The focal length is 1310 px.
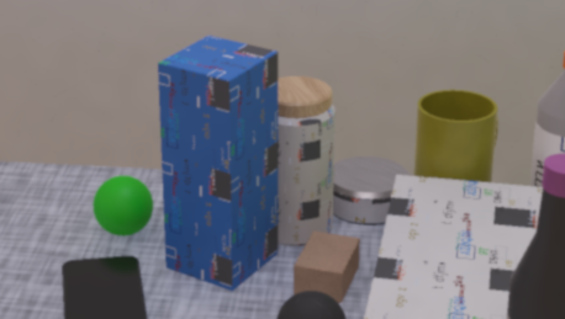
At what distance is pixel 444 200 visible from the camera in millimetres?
1184

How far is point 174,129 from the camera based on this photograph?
1.107 meters

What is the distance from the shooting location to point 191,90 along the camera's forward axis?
3.541ft

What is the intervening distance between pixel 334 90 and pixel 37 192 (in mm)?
460

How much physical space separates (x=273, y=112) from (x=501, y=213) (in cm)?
22.1

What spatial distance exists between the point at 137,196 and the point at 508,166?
610 millimetres

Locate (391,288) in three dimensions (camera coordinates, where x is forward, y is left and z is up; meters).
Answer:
(1.051, -0.087, -0.103)

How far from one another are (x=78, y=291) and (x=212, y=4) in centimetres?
55.8

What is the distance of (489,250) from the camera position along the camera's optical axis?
3.626ft

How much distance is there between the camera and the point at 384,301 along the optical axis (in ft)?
3.395

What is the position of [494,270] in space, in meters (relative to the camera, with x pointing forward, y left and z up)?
(1.077, -0.172, -0.090)

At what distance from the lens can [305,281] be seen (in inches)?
44.47

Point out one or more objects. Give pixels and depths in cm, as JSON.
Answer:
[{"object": "jar", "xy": [305, 159], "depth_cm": 116.8}]

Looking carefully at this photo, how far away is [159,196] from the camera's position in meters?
1.300

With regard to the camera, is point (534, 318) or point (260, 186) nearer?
point (534, 318)

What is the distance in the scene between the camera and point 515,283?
89.2 centimetres
